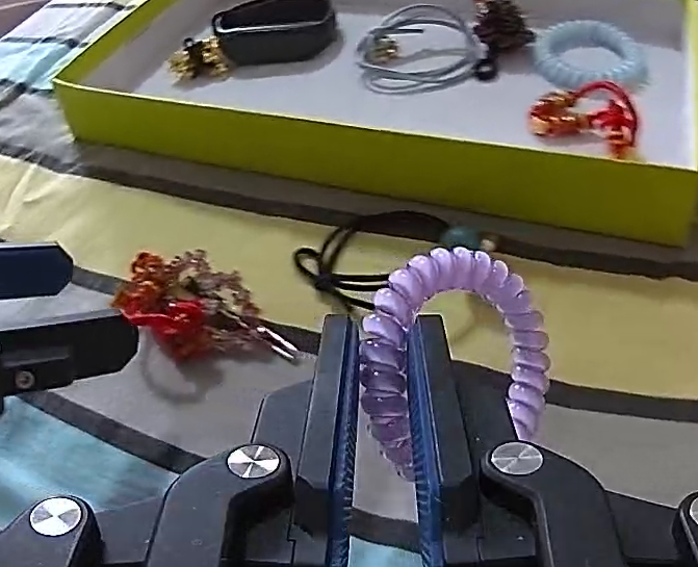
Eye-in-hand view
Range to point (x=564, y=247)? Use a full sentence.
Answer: From the lens, point (x=564, y=247) is about 0.205 metres away.
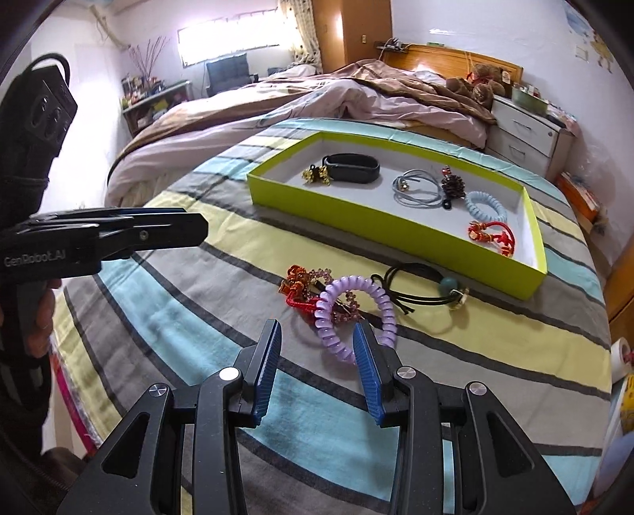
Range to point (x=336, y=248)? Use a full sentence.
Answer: From the lens, point (x=336, y=248) is about 0.193 metres away.
